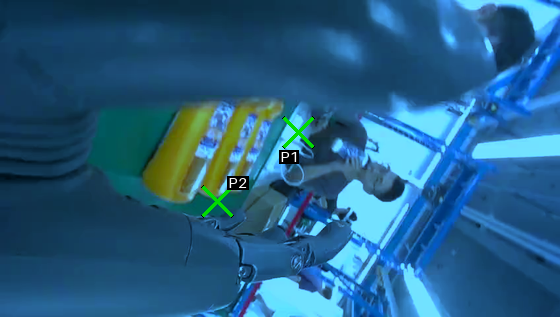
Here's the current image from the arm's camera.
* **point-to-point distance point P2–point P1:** 458 mm
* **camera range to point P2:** 770 mm
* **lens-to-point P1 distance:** 1096 mm
